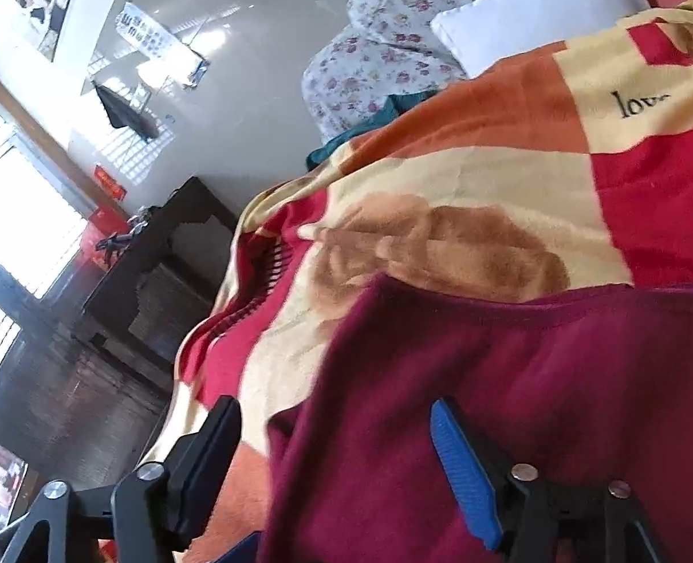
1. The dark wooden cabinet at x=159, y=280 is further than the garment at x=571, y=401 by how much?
2025 mm
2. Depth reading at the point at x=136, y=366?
1833 mm
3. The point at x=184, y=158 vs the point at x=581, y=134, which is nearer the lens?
the point at x=581, y=134
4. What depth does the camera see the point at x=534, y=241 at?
173 mm
